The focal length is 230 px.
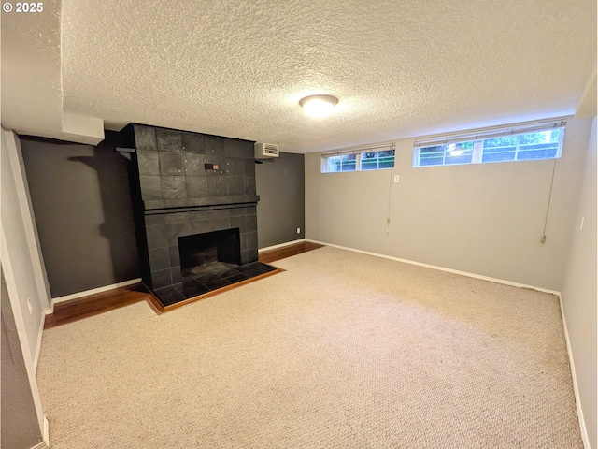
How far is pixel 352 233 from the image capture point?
4699 mm

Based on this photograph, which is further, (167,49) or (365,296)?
(365,296)

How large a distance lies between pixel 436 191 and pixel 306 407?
333 centimetres

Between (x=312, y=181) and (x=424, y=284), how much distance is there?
3.09 metres

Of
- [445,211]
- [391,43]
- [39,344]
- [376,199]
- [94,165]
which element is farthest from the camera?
[376,199]

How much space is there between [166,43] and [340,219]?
4041mm

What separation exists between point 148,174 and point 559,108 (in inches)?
173

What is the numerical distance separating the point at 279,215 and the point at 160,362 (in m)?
3.52

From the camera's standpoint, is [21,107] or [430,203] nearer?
[21,107]

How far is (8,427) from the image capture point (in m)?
1.09

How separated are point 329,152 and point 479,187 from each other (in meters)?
2.68

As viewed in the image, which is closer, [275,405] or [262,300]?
[275,405]

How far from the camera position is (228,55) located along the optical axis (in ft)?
4.38

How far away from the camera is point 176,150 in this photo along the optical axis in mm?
2951

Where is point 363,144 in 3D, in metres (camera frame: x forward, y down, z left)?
(4.23, -1.45, -1.17)

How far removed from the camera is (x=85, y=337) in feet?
6.81

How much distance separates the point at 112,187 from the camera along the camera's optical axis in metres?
2.96

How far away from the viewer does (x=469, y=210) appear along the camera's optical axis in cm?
324

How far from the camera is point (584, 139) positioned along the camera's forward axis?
246 cm

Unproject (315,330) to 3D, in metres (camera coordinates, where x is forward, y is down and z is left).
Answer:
(2.15, 0.97, -0.15)

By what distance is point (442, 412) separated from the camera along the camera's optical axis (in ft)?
4.49

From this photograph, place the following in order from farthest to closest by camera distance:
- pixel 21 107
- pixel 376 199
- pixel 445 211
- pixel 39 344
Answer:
pixel 376 199 > pixel 445 211 > pixel 39 344 > pixel 21 107

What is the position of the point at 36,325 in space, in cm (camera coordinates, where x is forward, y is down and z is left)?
(206, 89, 231)
